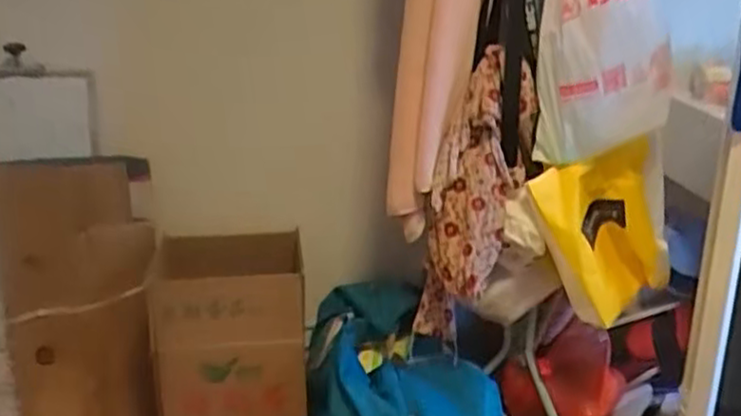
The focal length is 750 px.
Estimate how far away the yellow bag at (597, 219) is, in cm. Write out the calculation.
Edge pixels: (553, 167), (609, 328)
Real size ≈ 32.2 cm
Size in pixels = √((609 - 553)² + (328 - 167)²) = 170 px
Depth = focal length · real size / size in pixels = 750 · 32.2 / 170 = 142.1 cm
